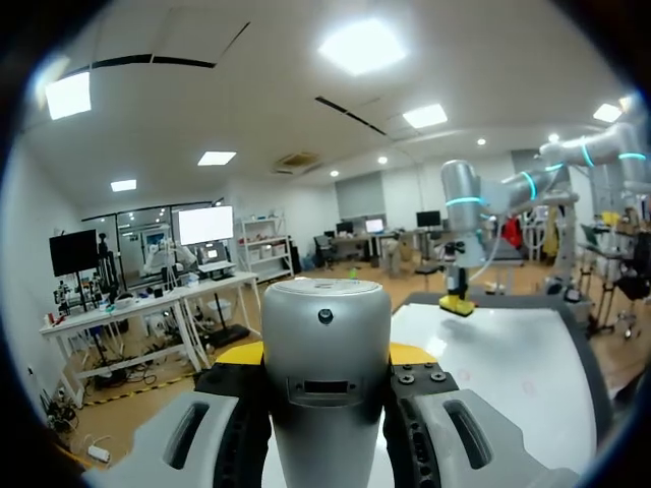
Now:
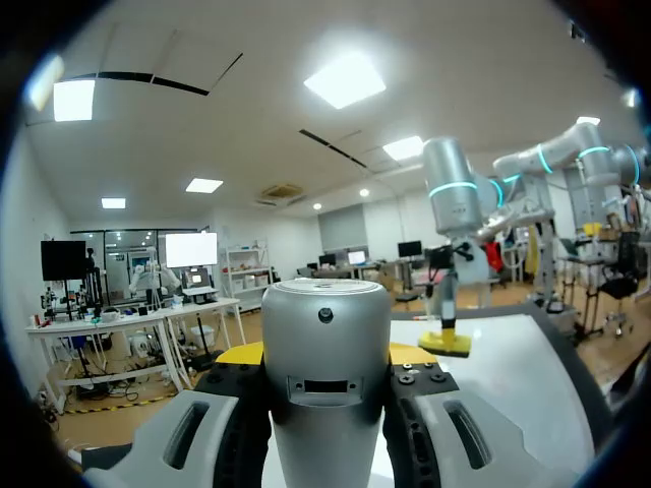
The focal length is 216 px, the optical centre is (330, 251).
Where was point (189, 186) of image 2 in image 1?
[201, 160]
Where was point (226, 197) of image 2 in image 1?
[240, 168]
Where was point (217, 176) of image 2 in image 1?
[229, 147]
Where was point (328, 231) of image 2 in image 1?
[345, 198]
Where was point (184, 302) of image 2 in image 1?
[200, 279]
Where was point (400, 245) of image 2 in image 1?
[418, 214]
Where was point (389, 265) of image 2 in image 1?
[407, 235]
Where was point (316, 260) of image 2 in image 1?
[334, 228]
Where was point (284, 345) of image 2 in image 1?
on the gripper
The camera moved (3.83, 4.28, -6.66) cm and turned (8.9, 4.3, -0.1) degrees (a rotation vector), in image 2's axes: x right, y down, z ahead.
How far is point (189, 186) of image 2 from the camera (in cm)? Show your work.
Same point in image 1: (201, 160)
Lens distortion: too large to triangulate
Depth by eye ≈ 311.2 cm
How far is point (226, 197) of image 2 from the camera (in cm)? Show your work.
Same point in image 1: (240, 168)
Lens distortion: too large to triangulate
Depth by eye ≈ 417.2 cm
